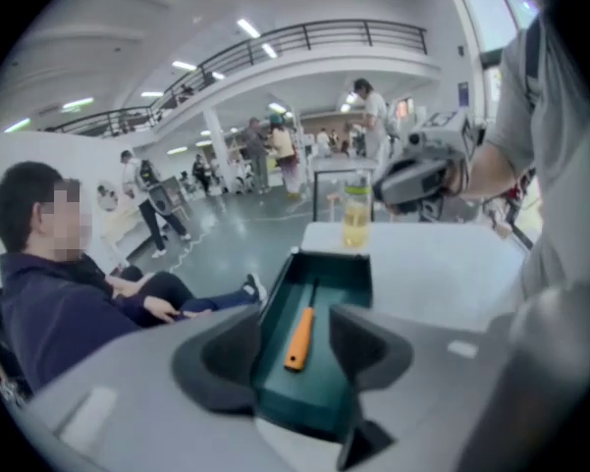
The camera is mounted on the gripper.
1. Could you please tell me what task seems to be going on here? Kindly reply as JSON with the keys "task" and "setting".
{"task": "handling a tool in a tray with a gripper", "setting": "large indoor hall"}
2. Pixel (308, 278) vs pixel (278, 261): is the first one farther from the camera?
no
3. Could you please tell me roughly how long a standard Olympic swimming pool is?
50 metres
4. Say which is more distant from the camera: pixel (242, 186) or the container @ (325, 278). Answer in a sentence.
Pixel (242, 186) is the farther one.
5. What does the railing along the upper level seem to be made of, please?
Dark painted metal
6. What's the spatial distance between the container @ (325, 278) and the screwdriver @ (299, 339) (meters)? Tell me briefly.
~0.132 metres
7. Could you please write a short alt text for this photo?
A wide-angle view from a gripper at a table in a busy indoor hall, with a seated person on the left and someone standing on the right.
8. Depth ordering question: the screwdriver @ (299, 339) in front of pixel (256, 288) relative to the camera?
yes
